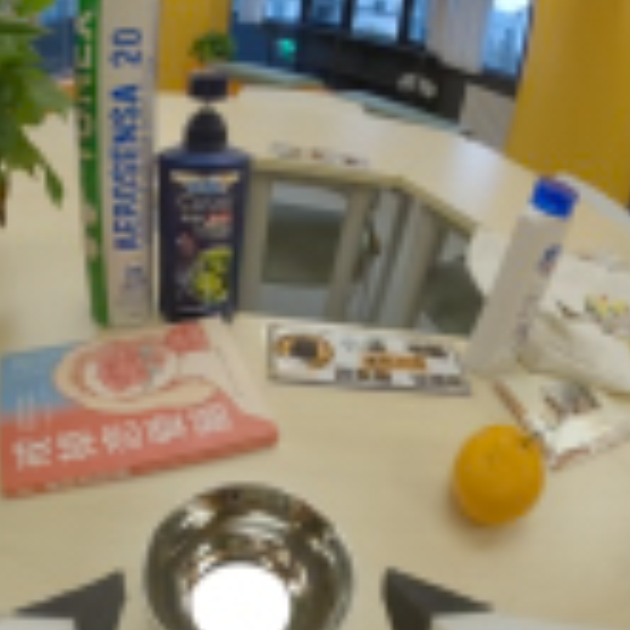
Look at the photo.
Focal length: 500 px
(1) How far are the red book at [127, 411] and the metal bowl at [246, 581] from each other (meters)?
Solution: 0.164 meters
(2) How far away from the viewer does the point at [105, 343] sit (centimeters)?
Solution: 41.2 centimeters
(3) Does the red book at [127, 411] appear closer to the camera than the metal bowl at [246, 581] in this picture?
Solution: No
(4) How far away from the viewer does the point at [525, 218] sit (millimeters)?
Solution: 406 millimeters
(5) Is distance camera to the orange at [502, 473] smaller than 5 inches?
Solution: No
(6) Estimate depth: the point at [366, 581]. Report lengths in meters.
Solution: 0.290 meters
